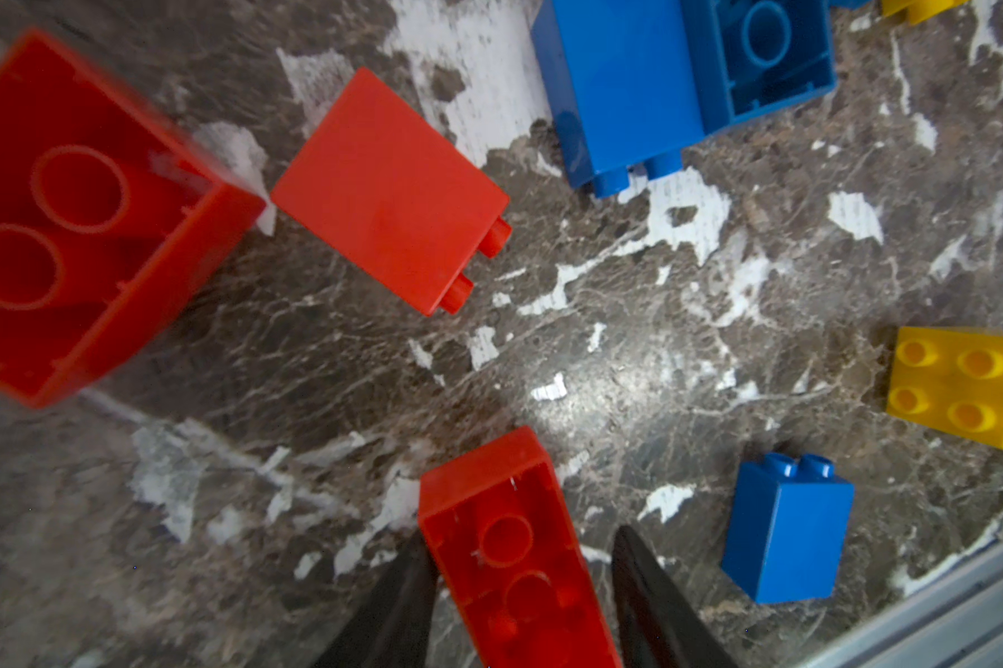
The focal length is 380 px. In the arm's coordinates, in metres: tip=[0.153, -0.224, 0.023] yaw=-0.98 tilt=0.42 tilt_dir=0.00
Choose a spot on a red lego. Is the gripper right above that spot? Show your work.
Red lego: at (497, 527)
Going straight down, the gripper lands at: (519, 550)
Error right in the picture ≈ -0.006 m
Error up in the picture ≈ 0.008 m
Picture right, in the arm's axes = (cos(yaw), sin(yaw)) = (cos(-0.98), sin(-0.98)) = (0.557, -0.830)
Picture up, in the arm's axes = (-sin(yaw), cos(yaw)) = (0.830, 0.557)
Move = error right × picture right + error up × picture up = -0.006 × (0.557, -0.830) + 0.008 × (0.830, 0.557) = (0.003, 0.009) m
New position = tip + move = (0.153, -0.224) + (0.003, 0.009) = (0.156, -0.215) m
Length of the move = √(0.003² + 0.009²) = 0.009 m
Lined up (within 0.02 m)? 0.009 < 0.02, so yes
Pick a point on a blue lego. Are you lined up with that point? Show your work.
Blue lego: at (794, 502)
Going straight down, the gripper lands at: (519, 550)
Error right in the picture ≈ 0.089 m
Error up in the picture ≈ -0.002 m
Picture right, in the arm's axes = (cos(yaw), sin(yaw)) = (cos(-0.98), sin(-0.98)) = (0.557, -0.830)
Picture up, in the arm's axes = (-sin(yaw), cos(yaw)) = (0.830, 0.557)
Move = error right × picture right + error up × picture up = 0.089 × (0.557, -0.830) + (-0.002) × (0.830, 0.557) = (0.048, -0.075) m
New position = tip + move = (0.153, -0.224) + (0.048, -0.075) = (0.201, -0.299) m
Length of the move = √(0.048² + (-0.075)²) = 0.089 m
Lined up (within 0.02 m)? 0.089 ≥ 0.02, so no
